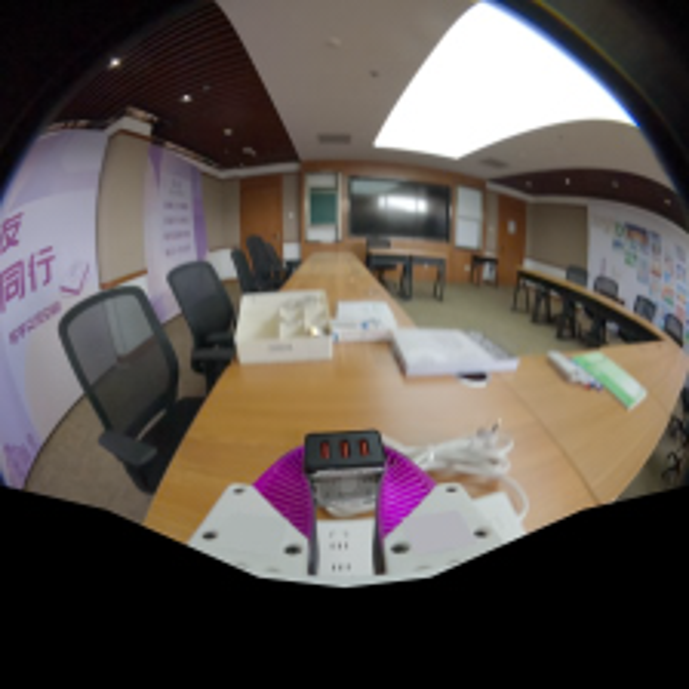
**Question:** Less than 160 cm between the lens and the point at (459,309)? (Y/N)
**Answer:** N

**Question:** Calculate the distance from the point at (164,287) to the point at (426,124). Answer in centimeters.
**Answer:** 406.6

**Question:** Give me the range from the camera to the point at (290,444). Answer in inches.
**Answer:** 14.1

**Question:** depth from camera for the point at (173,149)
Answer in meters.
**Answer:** 2.366

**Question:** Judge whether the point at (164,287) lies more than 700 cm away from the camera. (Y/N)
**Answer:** N

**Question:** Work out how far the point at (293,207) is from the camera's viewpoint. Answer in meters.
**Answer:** 5.051

